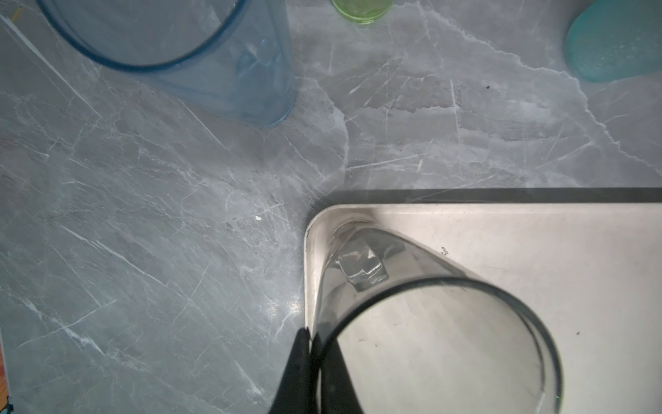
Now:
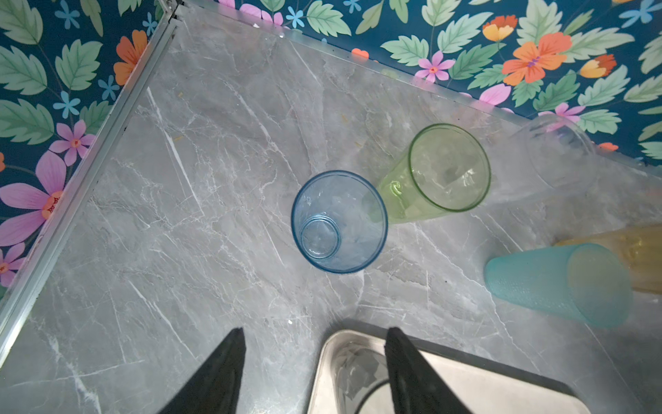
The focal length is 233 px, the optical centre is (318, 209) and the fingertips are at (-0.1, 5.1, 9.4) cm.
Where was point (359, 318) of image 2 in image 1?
[351, 187]
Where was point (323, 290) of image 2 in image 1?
[290, 165]
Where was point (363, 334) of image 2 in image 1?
[359, 205]
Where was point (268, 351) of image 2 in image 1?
[243, 258]
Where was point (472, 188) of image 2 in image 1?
out of view
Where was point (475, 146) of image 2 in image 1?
out of view
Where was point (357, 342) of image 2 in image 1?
[353, 218]
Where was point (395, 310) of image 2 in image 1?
[405, 159]
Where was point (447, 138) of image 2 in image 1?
out of view
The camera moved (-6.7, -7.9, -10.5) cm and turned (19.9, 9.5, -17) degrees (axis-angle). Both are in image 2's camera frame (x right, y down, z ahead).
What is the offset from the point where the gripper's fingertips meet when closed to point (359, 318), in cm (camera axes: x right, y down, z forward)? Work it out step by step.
Match in image 1: (351, 187)
Lens distortion: small
With the camera's turn undone = (351, 187) rotated by (-19.9, -9.5, 17) degrees = (306, 273)
Parallax in x = 306 − 359 = -53 px
Pixels from centre = 306 − 318 = -12 px
Depth = (focal length × move right − pixels from centre × move ahead) / parallax = (233 × (-6.7) − (-12) × (-10.5)) / (-53) = (-1561.1 − 126) / (-53) = -1687.1 / (-53) = 31.8 cm
Right of the camera ≈ 5.7 cm
Down from the camera ≈ 14.0 cm
Offset = (right, down, depth) − fingertips = (5.7, 14.0, 31.8) − (-0.1, 5.1, 9.4) = (5.8, 8.9, 22.4) cm
Is that point where the fingertips would close? no
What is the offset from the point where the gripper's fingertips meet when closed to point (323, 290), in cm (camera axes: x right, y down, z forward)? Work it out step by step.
Match in image 1: (290, 165)
Lens distortion: small
With the camera's turn undone = (290, 165) rotated by (-19.9, -9.5, 17) degrees = (253, 233)
Parallax in x = 253 − 323 = -70 px
Pixels from centre = 253 − 318 = -65 px
Depth = (focal length × move right − pixels from centre × move ahead) / parallax = (233 × (-6.7) − (-65) × (-10.5)) / (-70) = (-1561.1 − 682.5) / (-70) = -2243.6 / (-70) = 32.1 cm
Right of the camera ≈ 0.7 cm
Down from the camera ≈ 10.5 cm
Offset = (right, down, depth) − fingertips = (0.7, 10.5, 32.1) − (-0.1, 5.1, 9.4) = (0.8, 5.4, 22.7) cm
Is that point where the fingertips would close? no
